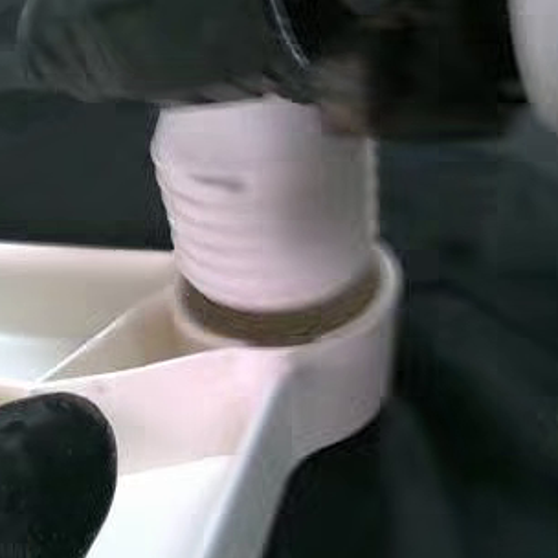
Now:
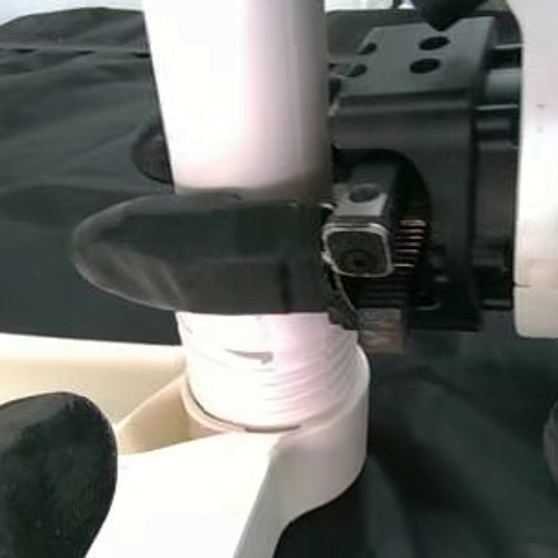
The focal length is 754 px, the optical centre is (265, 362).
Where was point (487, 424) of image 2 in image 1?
[521, 350]
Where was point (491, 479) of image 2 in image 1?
[528, 411]
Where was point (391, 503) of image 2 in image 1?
[412, 437]
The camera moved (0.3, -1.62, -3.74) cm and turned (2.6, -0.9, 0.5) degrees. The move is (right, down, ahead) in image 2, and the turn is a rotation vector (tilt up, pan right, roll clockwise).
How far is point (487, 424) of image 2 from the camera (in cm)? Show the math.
Match in image 1: (521, 350)
Lens distortion: small
Without the rotation = (521, 350) rotated by (-2.6, 0.9, -0.5) degrees = (534, 382)
Parallax in x = 534 - 487 = 47 px
Pixels from centre = 534 - 265 = 269 px
Depth = (focal length * move right - pixels from centre * move ahead) / parallax = (754 * 0.3 - 269 * (-3.74)) / 47 = (226.2 - (-1006.06)) / 47 = 1232.26 / 47 = 26.2 cm
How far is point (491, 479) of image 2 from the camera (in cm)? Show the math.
Match in image 1: (528, 411)
Lens distortion: small
Without the rotation = (528, 411) rotated by (-2.6, 0.9, -0.5) degrees = (543, 443)
Parallax in x = 543 - 491 = 52 px
Pixels from centre = 543 - 265 = 278 px
Depth = (focal length * move right - pixels from centre * move ahead) / parallax = (754 * 0.3 - 278 * (-3.74)) / 52 = (226.2 - (-1039.72)) / 52 = 1265.92 / 52 = 24.3 cm
